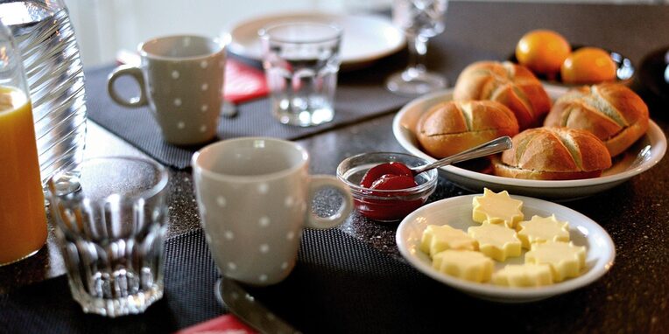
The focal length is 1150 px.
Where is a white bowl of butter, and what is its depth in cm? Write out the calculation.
Position in the image: (503, 293)
Endpoints: (396, 237), (613, 256)
Apparent span = sqrt((613 - 396)^2 + (256 - 237)^2) = 218 px
True span ≈ 16.7 cm
Distance from the camera = focal length * true span / apparent span = 1150 * 16.7 / 218 = 88.1 cm
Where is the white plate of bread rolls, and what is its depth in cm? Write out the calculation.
Position in the image: (539, 132)
Endpoints: (395, 119), (665, 148)
Apparent span = sqrt((665 - 395)^2 + (148 - 119)^2) = 272 px
True span ≈ 24.3 cm
Distance from the camera = focal length * true span / apparent span = 1150 * 24.3 / 272 = 102.7 cm
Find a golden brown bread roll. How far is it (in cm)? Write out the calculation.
Position in the image: (553, 155)
Endpoints: (493, 158), (608, 152)
Apparent span = sqrt((608 - 493)^2 + (158 - 152)^2) = 115 px
True span ≈ 9.7 cm
Distance from the camera = focal length * true span / apparent span = 1150 * 9.7 / 115 = 97.0 cm
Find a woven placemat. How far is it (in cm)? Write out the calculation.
Position in the image: (249, 119)
Endpoints: (91, 119), (406, 100)
Apparent span = sqrt((406 - 91)^2 + (119 - 100)^2) = 316 px
True span ≈ 33.4 cm
Distance from the camera = focal length * true span / apparent span = 1150 * 33.4 / 316 = 121.6 cm
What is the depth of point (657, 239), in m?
0.938
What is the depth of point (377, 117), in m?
1.215
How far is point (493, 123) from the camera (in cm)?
101.3
